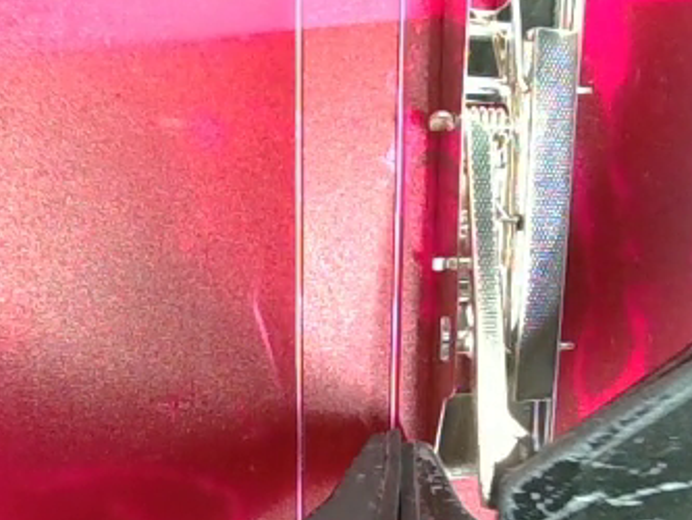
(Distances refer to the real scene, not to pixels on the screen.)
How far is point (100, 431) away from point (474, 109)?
0.275 feet

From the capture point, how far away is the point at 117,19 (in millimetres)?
128

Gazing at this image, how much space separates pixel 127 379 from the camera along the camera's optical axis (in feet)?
0.431

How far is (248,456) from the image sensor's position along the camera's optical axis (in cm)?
14.0

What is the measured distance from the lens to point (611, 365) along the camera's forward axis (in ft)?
0.552

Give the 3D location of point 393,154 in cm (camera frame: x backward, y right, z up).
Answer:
(-14.6, 0.9, 1.8)

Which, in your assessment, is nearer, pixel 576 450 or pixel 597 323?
pixel 576 450

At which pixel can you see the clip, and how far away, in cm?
(514, 165), 15.0 cm

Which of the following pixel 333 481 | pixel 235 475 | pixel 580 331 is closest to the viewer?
pixel 333 481

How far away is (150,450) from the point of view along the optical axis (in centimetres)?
13.3

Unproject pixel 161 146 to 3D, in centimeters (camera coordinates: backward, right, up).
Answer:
(-13.1, -2.8, 1.7)

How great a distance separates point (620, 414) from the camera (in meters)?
0.122

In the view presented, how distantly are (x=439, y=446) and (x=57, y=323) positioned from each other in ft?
0.230

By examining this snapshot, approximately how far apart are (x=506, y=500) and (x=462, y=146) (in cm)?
6.2

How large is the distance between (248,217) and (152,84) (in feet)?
0.081

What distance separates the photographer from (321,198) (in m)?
0.141

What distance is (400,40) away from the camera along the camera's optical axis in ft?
0.473

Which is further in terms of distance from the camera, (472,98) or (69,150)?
(472,98)
